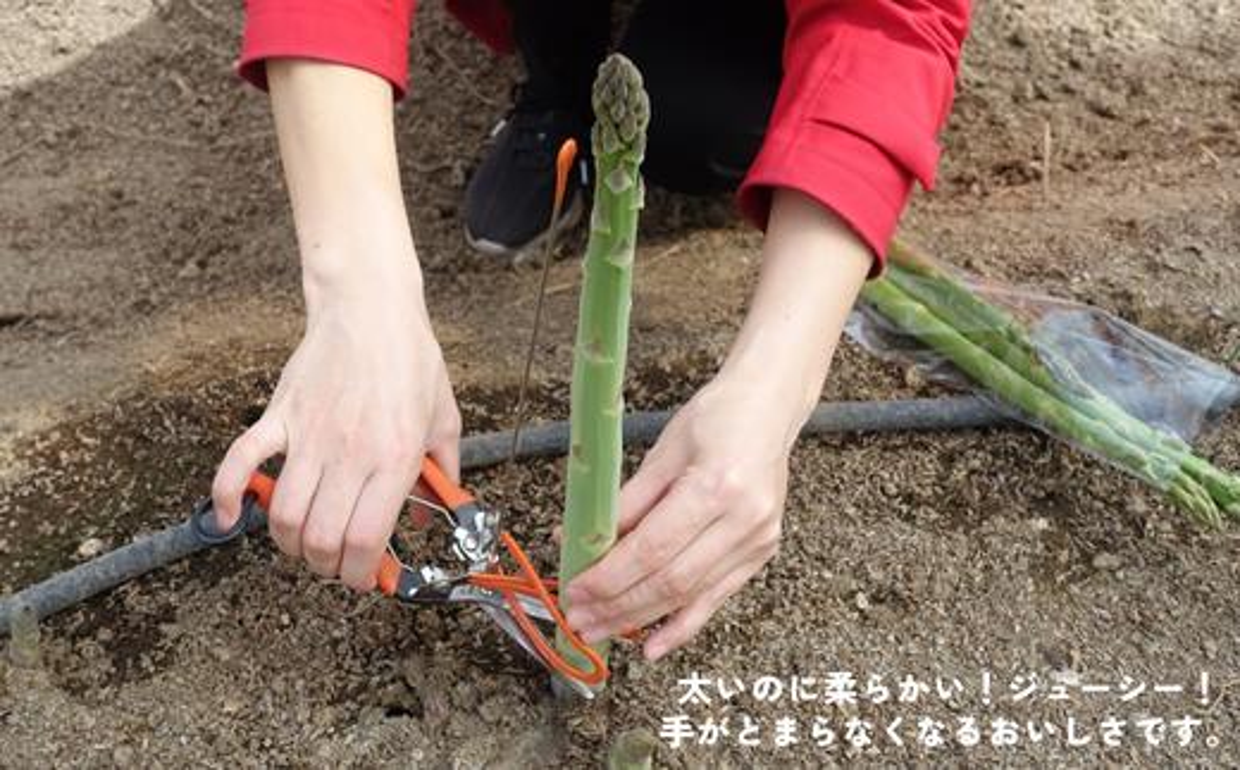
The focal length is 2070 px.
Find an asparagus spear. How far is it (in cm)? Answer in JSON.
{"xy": [602, 323], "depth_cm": 79.4}
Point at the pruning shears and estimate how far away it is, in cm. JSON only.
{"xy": [463, 573], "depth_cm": 94.1}
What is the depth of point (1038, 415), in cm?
118.5
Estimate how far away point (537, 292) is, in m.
1.335
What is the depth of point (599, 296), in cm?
78.5
